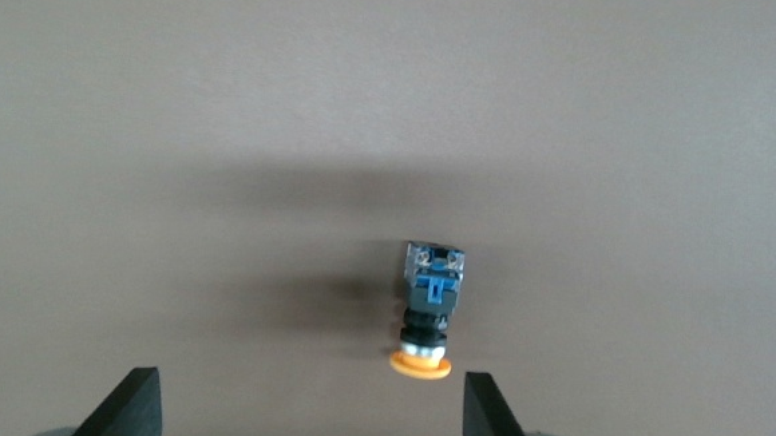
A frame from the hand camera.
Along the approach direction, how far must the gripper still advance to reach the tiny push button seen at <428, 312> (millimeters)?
About 150 mm.
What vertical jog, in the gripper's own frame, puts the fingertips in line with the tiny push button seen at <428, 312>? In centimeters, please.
Down by 2.9 cm.
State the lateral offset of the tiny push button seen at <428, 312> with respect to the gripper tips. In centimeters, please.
Right by 6.0 cm.
